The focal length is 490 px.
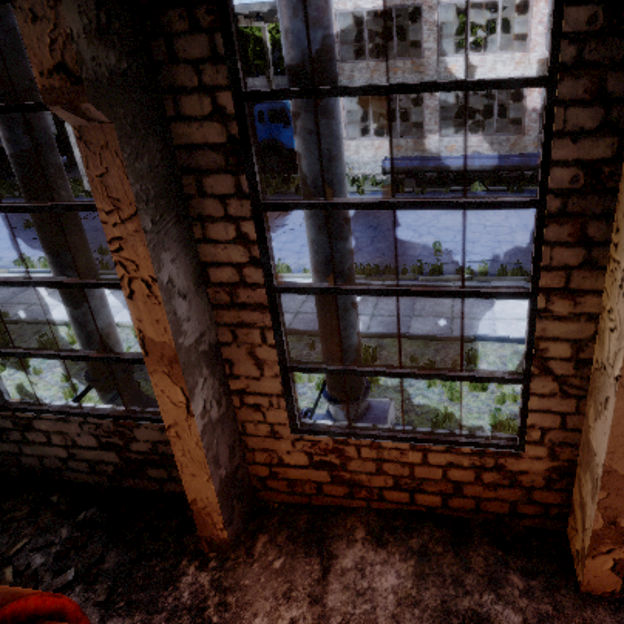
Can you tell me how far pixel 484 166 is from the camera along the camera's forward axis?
20252 millimetres

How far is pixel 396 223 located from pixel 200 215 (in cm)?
1378

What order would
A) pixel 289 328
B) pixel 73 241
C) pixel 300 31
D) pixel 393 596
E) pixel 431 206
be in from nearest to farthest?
pixel 431 206, pixel 300 31, pixel 393 596, pixel 73 241, pixel 289 328

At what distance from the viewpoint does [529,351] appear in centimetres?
508

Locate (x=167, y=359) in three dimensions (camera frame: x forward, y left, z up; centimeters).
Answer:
(537, 144, -45)

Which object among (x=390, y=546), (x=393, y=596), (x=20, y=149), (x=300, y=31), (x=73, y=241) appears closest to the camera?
(x=300, y=31)

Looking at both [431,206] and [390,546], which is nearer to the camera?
[431,206]

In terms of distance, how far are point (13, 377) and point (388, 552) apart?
967 centimetres

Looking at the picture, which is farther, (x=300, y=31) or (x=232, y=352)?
(x=232, y=352)

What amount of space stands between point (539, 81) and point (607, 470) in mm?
3661

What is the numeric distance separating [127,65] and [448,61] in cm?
2006

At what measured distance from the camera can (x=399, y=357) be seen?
424 inches

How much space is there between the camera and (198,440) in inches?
232

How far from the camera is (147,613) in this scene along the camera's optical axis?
21.0 feet

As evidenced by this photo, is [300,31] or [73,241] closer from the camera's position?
[300,31]

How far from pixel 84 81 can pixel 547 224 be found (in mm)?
4056

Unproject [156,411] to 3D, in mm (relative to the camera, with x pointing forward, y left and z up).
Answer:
(7287, 2080, -1331)

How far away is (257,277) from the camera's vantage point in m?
5.53

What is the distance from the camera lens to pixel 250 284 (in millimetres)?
5607

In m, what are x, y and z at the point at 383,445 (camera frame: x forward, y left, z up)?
(6.27, -0.93, -1.65)

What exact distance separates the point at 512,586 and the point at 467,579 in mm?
501

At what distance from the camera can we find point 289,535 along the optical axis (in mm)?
6799

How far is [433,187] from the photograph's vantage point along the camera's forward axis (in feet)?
71.4
